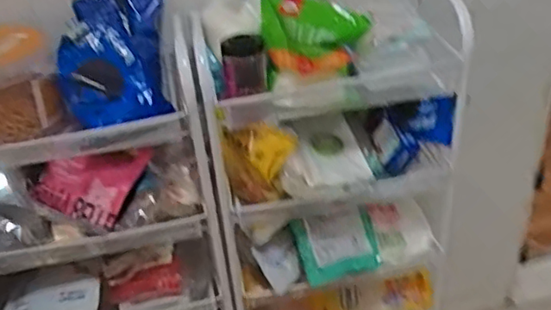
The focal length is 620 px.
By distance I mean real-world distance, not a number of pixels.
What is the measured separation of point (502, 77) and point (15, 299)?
1049 millimetres

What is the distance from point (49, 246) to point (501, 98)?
37.80 inches

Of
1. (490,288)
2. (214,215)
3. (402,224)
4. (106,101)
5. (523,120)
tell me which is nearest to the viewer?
(106,101)

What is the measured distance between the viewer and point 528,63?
1315 mm

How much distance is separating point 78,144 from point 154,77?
0.577 feet

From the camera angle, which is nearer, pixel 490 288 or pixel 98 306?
pixel 98 306

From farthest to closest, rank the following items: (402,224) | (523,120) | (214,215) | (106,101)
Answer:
(523,120), (402,224), (214,215), (106,101)

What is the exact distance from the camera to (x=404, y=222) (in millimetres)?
1255

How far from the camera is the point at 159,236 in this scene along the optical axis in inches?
39.61

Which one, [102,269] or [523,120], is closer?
[102,269]

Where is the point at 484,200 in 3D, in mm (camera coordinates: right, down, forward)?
(480, 104, 1458)

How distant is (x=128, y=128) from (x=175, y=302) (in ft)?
1.254

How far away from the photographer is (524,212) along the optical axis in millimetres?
1481

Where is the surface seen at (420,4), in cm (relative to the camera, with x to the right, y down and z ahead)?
(25.7, -26.7, 111.3)

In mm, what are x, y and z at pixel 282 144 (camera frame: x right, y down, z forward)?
(11, -17, 976)

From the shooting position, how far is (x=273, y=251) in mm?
1116

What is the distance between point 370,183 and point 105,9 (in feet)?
1.721

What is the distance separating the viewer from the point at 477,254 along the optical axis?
1.506m

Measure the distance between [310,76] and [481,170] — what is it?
2.164 feet

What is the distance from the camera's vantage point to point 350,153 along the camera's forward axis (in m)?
1.055

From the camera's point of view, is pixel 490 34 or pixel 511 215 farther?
pixel 511 215

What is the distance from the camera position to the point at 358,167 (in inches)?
41.67

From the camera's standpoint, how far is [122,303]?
3.595 feet
